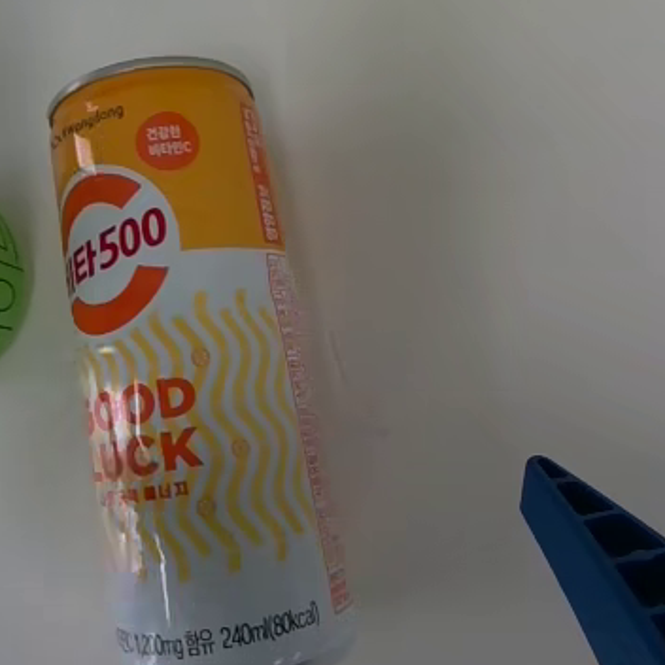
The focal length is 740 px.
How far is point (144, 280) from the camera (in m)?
0.154
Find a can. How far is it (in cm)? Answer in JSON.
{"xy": [218, 511], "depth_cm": 14.4}
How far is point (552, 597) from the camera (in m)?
0.179
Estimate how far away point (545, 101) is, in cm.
20.1
